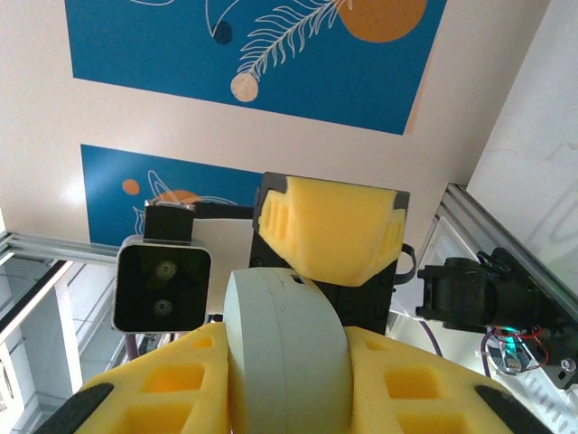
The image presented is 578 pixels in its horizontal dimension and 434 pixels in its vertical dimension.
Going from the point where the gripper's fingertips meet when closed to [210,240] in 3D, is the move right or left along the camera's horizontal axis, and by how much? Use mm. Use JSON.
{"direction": "left", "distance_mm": 40}

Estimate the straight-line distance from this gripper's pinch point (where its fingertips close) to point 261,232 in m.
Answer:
0.056

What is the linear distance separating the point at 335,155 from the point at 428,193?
0.695 feet

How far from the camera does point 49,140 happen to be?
2.249 feet

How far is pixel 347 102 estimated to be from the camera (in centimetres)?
64.1

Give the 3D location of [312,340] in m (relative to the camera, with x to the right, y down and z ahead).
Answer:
(0.006, 0.026, 0.076)

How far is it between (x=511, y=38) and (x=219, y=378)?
2.390 feet

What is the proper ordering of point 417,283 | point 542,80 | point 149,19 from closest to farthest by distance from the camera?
point 417,283 < point 542,80 < point 149,19

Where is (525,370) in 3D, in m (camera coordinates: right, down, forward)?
(0.304, 0.196, 0.449)

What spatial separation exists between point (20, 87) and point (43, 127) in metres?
0.076

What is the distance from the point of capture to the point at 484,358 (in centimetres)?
52.1

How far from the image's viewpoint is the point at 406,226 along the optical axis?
2.517 ft

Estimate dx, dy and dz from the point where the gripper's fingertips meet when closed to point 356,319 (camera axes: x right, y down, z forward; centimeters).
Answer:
(3.0, 1.3, 6.8)

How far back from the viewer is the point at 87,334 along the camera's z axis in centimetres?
380.3

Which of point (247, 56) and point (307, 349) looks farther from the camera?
point (247, 56)

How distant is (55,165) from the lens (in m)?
0.708

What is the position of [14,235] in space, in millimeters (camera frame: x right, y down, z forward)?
(-612, 42, 790)

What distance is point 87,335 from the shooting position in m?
3.810

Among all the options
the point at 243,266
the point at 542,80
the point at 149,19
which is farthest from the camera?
the point at 149,19

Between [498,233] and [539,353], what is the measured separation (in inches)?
7.32

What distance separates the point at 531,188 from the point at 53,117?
816 mm

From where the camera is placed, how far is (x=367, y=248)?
9.9cm

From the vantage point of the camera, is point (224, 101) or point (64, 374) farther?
point (64, 374)

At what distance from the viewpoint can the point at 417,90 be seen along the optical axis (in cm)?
63.0

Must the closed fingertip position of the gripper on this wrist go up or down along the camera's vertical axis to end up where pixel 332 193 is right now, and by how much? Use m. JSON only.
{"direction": "up", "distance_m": 0.040}

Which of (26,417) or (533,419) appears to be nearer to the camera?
(533,419)

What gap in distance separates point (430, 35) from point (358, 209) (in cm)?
61.0
